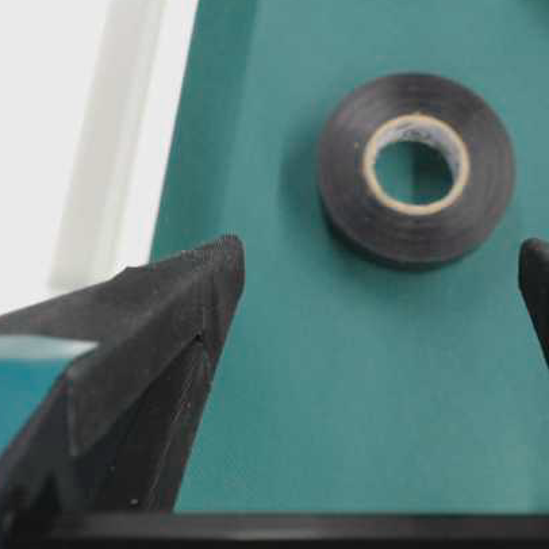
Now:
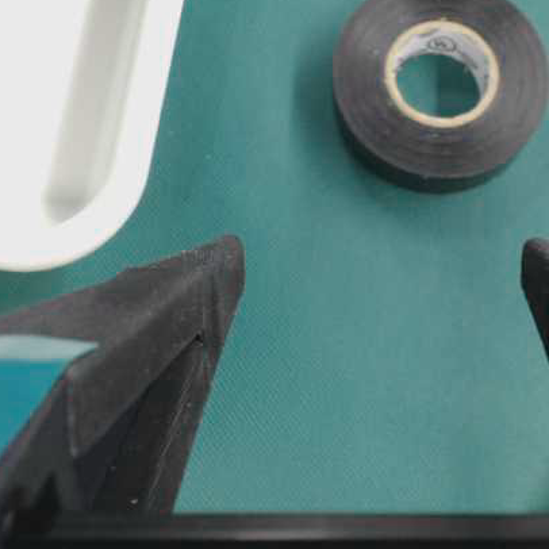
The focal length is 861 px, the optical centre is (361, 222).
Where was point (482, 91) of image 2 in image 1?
[454, 178]
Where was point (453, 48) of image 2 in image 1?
[427, 136]
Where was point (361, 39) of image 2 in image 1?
[342, 134]
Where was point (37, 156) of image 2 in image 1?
[43, 243]
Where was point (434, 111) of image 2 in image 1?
[411, 199]
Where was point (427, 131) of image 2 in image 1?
[405, 219]
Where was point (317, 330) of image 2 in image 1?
[303, 404]
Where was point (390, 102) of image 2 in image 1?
[369, 192]
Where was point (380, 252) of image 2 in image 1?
[362, 329]
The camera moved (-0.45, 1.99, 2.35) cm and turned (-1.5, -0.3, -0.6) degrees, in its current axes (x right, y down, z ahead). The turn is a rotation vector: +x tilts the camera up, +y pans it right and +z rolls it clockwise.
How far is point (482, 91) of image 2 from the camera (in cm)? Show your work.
Match in image 1: (454, 178)
Lens distortion: small
Corrected for the turn = (454, 178) rotated by (1.5, 0.3, 0.6) degrees = (459, 156)
Disparity in y = 156 - 91 = 65 px
Pixels from centre = 156 - 222 = -66 px
Depth = (focal length · move down - pixels from centre · move ahead) / disparity = (861 · 1.99 - (-66) · 2.35) / 65 = (1713.39 - (-155.1)) / 65 = 1868.49 / 65 = 28.7 cm
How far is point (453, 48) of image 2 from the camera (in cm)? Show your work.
Match in image 1: (427, 136)
Lens distortion: small
Corrected for the turn = (427, 136) rotated by (1.5, 0.3, 0.6) degrees = (433, 114)
Disparity in y = 114 - 48 = 66 px
Pixels from centre = 114 - 222 = -108 px
Depth = (focal length · move down - pixels from centre · move ahead) / disparity = (861 · 1.99 - (-108) · 2.35) / 66 = (1713.39 - (-253.8)) / 66 = 1967.19 / 66 = 29.8 cm
